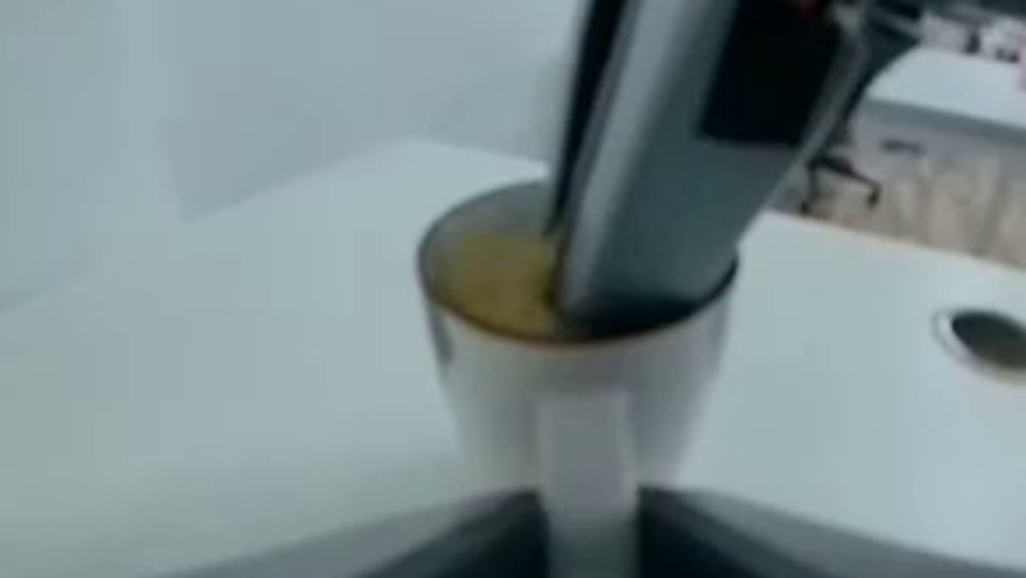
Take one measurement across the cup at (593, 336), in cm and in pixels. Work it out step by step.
Physical size ≈ 6.1 cm
Edge pixels: (432, 336), (723, 336)
Size in the image = 723 - 432 = 291 px
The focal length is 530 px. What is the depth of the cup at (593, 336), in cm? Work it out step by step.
Depth = focal length * physical size / size in the image = 530 * 6.1 / 291 = 11.1 cm
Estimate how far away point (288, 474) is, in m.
0.175
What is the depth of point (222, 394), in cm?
21.0
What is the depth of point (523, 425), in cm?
11.9
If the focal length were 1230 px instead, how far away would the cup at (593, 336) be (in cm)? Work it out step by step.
Depth = focal length * physical size / size in the image = 1230 * 6.1 / 291 = 25.8 cm
